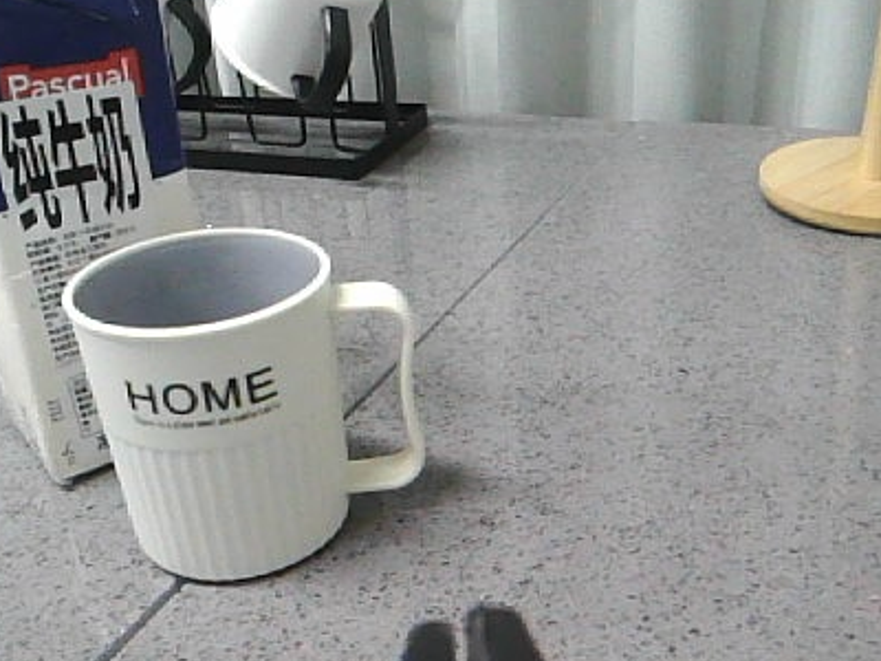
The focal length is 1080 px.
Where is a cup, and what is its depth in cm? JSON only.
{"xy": [205, 329], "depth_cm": 31.3}
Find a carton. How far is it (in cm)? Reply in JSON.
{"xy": [29, 20], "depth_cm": 34.3}
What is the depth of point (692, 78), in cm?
78.1
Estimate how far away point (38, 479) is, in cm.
42.4
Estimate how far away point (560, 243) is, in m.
0.596
